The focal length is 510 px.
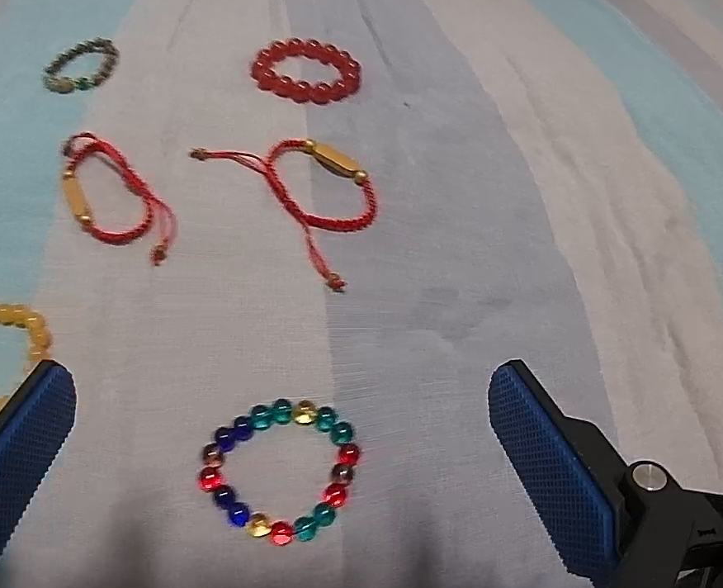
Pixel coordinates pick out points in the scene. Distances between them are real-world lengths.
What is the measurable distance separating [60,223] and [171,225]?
2.54 inches

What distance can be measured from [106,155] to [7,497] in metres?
0.249

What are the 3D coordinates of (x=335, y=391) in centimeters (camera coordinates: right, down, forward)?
(-1.1, 4.5, 23.0)

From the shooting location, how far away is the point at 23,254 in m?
0.228

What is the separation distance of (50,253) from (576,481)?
258 mm

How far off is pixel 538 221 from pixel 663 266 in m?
0.102

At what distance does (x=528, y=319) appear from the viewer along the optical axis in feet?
0.879

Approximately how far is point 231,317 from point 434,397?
0.340 ft

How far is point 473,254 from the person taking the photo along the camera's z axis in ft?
0.928

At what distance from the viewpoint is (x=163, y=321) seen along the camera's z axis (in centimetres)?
23.0

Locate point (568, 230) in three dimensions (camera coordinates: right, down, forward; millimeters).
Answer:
(133, -37, 306)

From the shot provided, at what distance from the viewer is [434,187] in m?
0.303

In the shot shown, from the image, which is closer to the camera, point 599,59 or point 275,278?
point 275,278

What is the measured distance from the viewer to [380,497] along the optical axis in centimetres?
21.0

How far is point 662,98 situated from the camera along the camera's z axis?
426 millimetres

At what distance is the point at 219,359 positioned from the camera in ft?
0.744

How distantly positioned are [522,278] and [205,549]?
21.3 centimetres

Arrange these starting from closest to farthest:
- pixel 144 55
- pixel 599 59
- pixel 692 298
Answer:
pixel 692 298, pixel 144 55, pixel 599 59

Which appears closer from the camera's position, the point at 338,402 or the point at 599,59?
the point at 338,402

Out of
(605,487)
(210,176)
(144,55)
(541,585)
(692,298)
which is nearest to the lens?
(605,487)

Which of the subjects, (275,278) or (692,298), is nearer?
(275,278)

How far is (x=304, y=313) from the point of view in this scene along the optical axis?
9.69 inches

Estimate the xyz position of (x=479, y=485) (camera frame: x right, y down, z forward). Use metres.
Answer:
(0.056, 0.088, 0.220)
